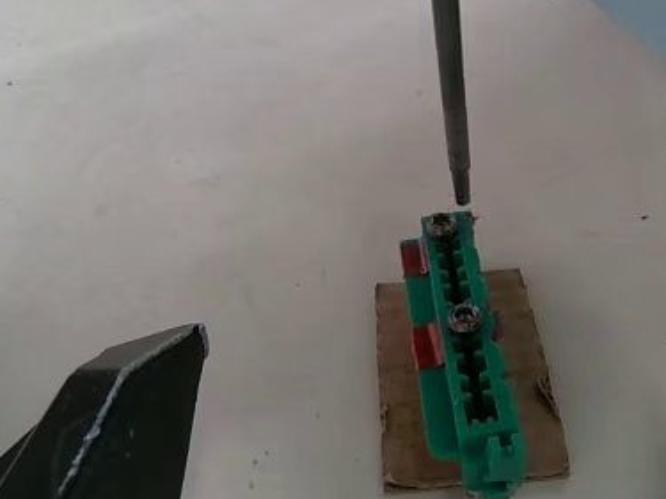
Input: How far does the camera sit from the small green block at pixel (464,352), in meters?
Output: Around 0.103 meters.
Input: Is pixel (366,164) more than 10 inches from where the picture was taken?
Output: No.
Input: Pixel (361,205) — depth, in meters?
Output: Around 0.146 meters.
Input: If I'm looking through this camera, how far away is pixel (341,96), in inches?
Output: Around 6.9 inches.
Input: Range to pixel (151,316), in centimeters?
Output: Around 13.4 centimeters.
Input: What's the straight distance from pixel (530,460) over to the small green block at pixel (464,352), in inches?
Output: Around 0.7 inches.
